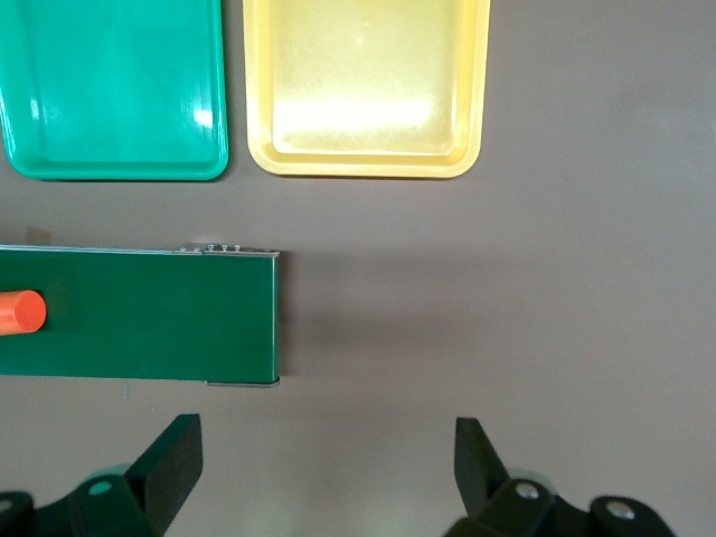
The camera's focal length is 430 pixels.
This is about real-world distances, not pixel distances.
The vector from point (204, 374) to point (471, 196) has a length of 0.382 m.
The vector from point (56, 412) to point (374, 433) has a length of 0.433 m.
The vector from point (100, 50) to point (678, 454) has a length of 0.916 m.
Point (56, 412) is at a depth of 0.582 m.
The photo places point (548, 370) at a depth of 0.580 m.
